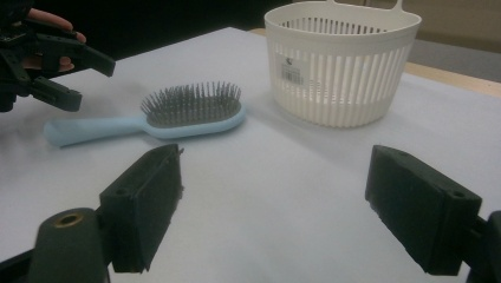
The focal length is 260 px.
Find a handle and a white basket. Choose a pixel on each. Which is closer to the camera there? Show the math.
Handle: at (65, 132), depth ≈ 28.4 cm
White basket: at (339, 44), depth ≈ 22.3 cm
Depths: 22.3 < 28.4
Closer: white basket
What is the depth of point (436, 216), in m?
0.07
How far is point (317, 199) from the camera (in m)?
0.21
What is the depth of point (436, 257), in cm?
6.9
